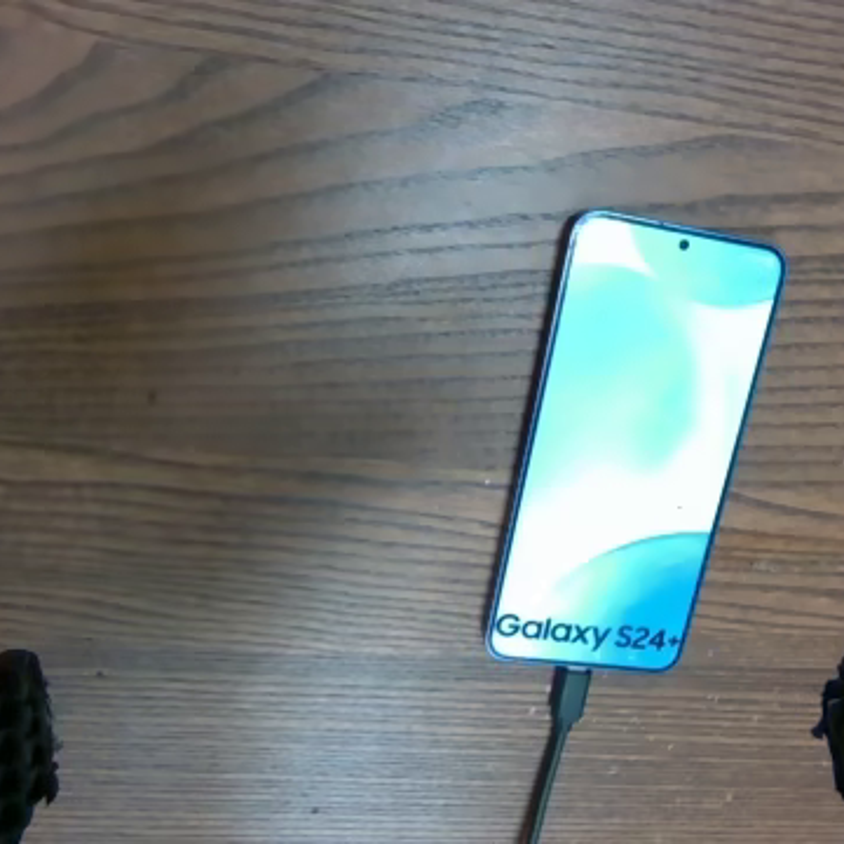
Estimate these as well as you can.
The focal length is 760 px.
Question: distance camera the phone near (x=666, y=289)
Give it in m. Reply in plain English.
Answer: The depth is 0.247 m.

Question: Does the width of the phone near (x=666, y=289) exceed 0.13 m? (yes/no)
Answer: No.

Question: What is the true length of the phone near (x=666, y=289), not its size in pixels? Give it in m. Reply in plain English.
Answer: Roughly 0.156 m.

